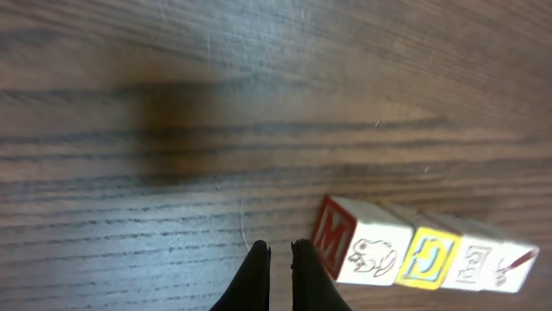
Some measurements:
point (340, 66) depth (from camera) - 0.126 m
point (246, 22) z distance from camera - 0.111 m
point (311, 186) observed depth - 0.137 m
